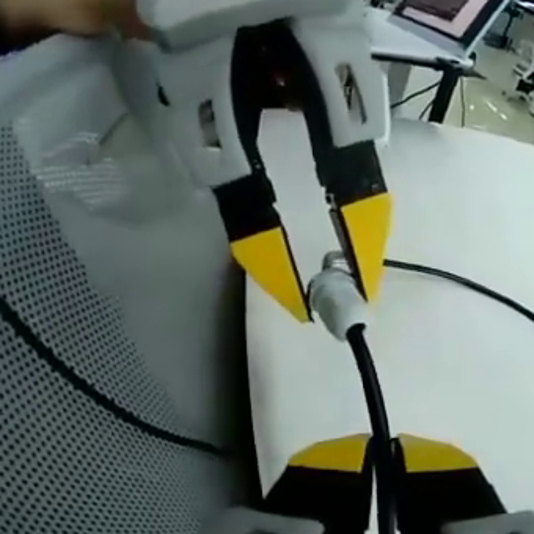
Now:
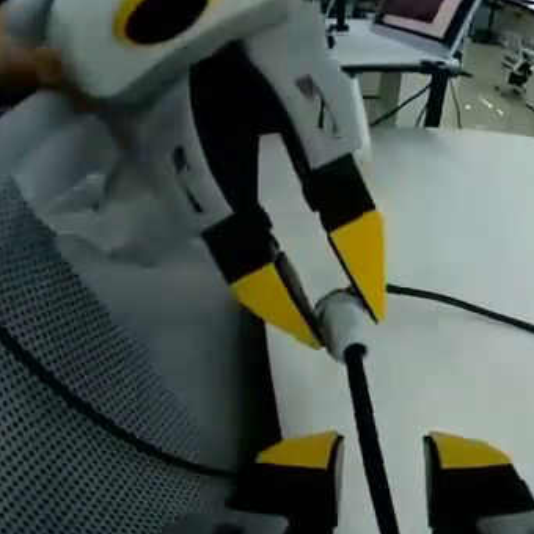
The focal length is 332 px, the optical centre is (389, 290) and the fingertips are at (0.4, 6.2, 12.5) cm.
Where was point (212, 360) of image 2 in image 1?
[191, 327]
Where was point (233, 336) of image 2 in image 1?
[214, 305]
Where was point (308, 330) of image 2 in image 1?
[301, 303]
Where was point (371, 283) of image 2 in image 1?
[369, 263]
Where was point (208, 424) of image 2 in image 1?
[181, 392]
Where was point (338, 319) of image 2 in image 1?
[339, 296]
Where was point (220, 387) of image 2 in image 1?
[197, 353]
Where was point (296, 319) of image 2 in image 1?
[292, 290]
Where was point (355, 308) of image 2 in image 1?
[348, 287]
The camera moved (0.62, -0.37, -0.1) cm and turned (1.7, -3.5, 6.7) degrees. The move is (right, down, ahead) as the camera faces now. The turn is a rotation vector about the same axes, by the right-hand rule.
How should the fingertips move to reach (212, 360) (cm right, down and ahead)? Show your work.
In image 1: (191, 327)
Lens distortion: too large to triangulate
Estimated depth ≈ 21.9 cm
Right of the camera ≈ -13.1 cm
Down from the camera ≈ 5.2 cm
Offset = (right, down, depth) - fingertips = (-13.1, 5.2, 21.9) - (0.4, 6.2, 12.5) = (-13.5, -1.0, 9.4) cm
If I closed now, would that point be between the fingertips? no
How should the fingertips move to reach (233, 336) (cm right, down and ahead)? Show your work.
In image 1: (214, 305)
Lens distortion: too large to triangulate
Estimated depth ≈ 24.5 cm
Right of the camera ≈ -12.5 cm
Down from the camera ≈ 3.8 cm
Offset = (right, down, depth) - fingertips = (-12.5, 3.8, 24.5) - (0.4, 6.2, 12.5) = (-12.9, -2.4, 12.0) cm
If I closed now, would that point be between the fingertips? no
